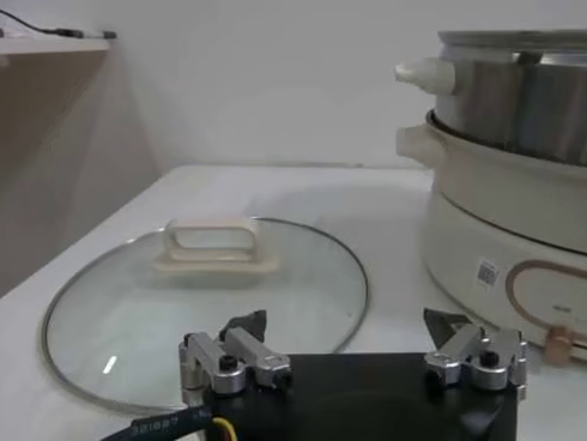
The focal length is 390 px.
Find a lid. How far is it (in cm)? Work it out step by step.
Pixel: (108, 326)
Edge pixels: (46, 361), (351, 251)
Span in pixels = √((351 - 46)² + (361 - 251)²) = 324 px
Real span ≈ 28.4 cm
Distance from the camera = focal length × real span / span in pixels = 390 × 28.4 / 324 = 34.2 cm
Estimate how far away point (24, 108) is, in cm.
70.1
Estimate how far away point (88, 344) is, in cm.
30.6
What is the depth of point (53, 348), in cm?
30.2
